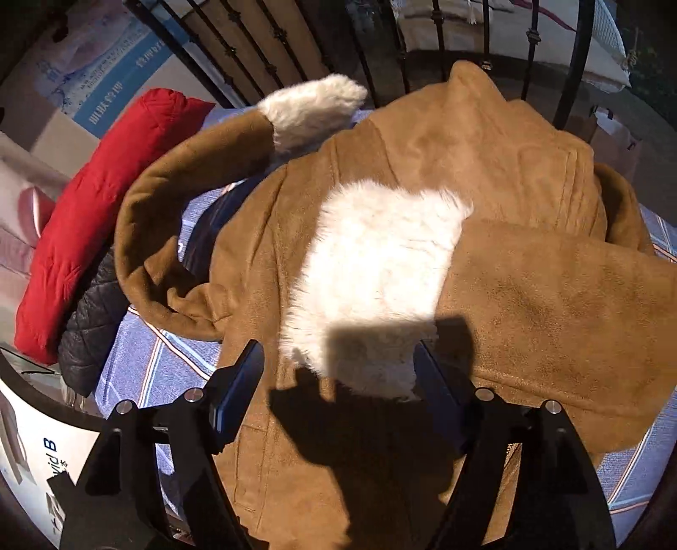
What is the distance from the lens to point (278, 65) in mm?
702

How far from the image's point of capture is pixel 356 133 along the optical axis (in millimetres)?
216

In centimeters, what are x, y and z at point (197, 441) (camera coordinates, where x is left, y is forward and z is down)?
(3.7, 5.0, 4.4)

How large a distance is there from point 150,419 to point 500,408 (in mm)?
111

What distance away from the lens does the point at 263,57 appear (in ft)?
2.172

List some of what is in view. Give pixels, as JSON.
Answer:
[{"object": "black quilted jacket", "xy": [91, 330]}, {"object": "black metal rails", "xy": [440, 38]}, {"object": "red puffer jacket", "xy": [97, 220]}]

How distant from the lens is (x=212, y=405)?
2.60 inches

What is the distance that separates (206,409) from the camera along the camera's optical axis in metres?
0.065

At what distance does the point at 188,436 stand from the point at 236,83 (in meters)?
1.237

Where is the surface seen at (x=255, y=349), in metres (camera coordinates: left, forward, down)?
(0.034, 0.099, 0.031)

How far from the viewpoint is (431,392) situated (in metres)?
0.085

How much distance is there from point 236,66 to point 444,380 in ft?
3.824

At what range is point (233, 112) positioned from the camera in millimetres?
427

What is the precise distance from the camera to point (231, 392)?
7.3 cm
